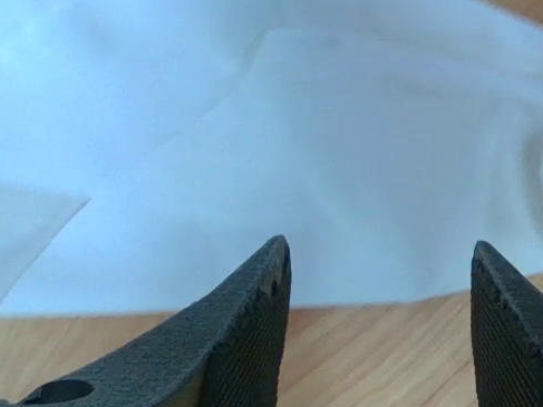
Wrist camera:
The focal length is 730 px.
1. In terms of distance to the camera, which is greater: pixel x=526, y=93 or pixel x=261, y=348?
pixel x=526, y=93
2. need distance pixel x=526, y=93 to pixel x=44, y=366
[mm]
about 152 mm
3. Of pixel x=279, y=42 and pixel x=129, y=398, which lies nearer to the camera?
pixel x=129, y=398
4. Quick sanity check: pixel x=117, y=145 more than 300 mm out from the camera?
no
